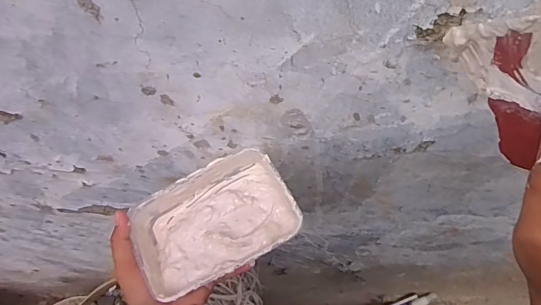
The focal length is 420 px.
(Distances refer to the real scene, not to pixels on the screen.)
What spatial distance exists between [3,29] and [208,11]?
165mm

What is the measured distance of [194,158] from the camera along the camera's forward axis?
20.69 inches

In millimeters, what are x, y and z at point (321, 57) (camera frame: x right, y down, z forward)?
(44, -80, 346)

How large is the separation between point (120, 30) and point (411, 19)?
22.4 centimetres

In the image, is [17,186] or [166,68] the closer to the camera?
[166,68]

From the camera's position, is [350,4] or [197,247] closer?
[350,4]

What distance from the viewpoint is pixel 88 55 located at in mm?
361

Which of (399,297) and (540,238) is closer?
(540,238)

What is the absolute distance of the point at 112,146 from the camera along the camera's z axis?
511 mm

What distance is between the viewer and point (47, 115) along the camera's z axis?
0.455 m

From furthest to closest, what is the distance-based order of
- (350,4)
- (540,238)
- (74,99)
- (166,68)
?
(74,99) → (166,68) → (350,4) → (540,238)

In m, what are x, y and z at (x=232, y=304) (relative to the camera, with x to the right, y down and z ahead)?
(-0.061, 0.251, 0.707)

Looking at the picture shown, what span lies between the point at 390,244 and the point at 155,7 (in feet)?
2.236

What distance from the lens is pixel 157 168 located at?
0.558 meters

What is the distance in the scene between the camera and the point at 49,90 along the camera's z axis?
0.416 m

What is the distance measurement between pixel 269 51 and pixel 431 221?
50.0 cm

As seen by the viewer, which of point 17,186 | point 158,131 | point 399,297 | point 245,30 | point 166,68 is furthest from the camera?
point 399,297

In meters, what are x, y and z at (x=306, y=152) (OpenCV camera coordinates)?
(0.045, -0.001, 0.496)

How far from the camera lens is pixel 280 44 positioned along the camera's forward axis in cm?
33.5

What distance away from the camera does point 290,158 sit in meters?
0.511

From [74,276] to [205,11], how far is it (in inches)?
45.03

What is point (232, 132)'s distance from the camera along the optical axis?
46.5 centimetres

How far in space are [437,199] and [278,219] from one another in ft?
0.950
